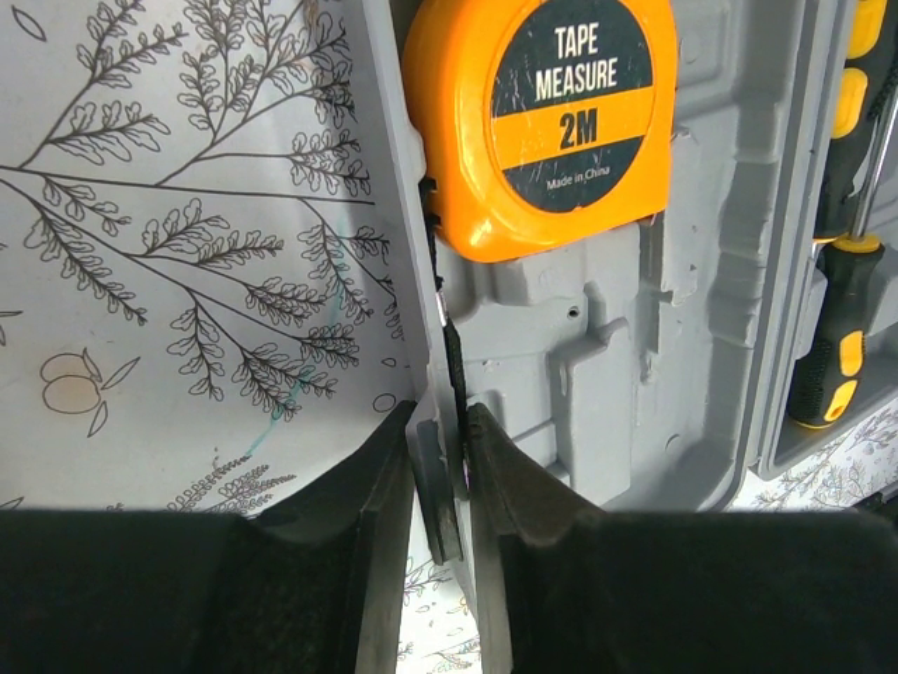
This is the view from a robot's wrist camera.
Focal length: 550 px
Q: How far forward is the tape measure, measured from the fingertips along where the gripper points, in centimeters? Reply in plain English.
A: 1.7cm in the pointing direction.
Q: How far left or right of the fingertips is the tape measure, in centimeters? Reply in plain English.
A: Approximately 2.1cm right.
